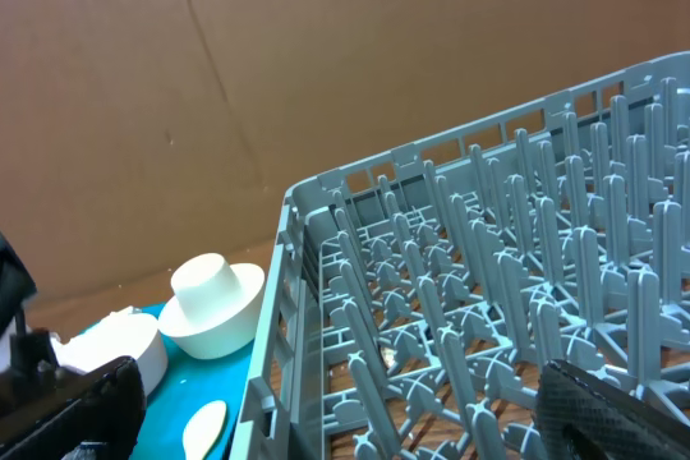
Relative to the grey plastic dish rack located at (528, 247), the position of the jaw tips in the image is lower.
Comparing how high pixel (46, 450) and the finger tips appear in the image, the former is lower.
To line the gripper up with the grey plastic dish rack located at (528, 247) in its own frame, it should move 17.2 cm to the right and 10.2 cm down.
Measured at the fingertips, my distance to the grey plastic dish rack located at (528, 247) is 33.4 cm.
